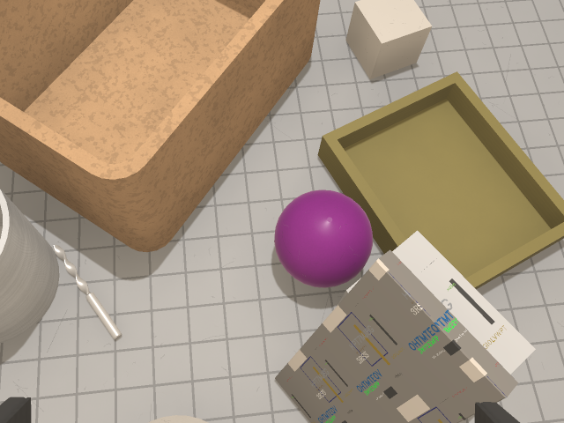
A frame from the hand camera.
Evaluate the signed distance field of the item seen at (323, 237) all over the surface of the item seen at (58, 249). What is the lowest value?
10cm
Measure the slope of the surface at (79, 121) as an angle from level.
0 degrees
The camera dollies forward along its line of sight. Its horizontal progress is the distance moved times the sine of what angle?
24 degrees
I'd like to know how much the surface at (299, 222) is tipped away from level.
36 degrees
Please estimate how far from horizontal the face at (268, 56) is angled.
90 degrees
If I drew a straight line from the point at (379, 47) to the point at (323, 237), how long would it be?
15cm
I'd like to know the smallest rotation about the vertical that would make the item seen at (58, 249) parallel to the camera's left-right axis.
51 degrees
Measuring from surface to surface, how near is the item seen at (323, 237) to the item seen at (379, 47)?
11cm
